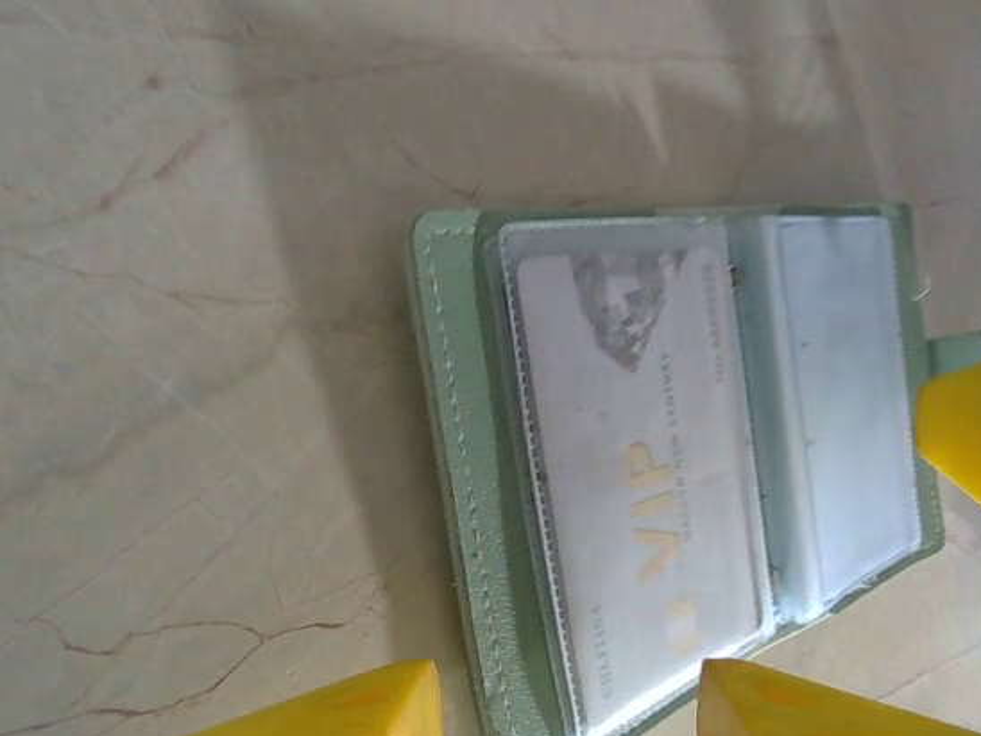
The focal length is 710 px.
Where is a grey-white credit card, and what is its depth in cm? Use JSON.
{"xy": [627, 341], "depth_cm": 13.3}
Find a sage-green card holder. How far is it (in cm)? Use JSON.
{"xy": [682, 470], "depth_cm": 14.2}
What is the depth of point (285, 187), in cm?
10.6
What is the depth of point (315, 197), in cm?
10.9
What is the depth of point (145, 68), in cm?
9.5
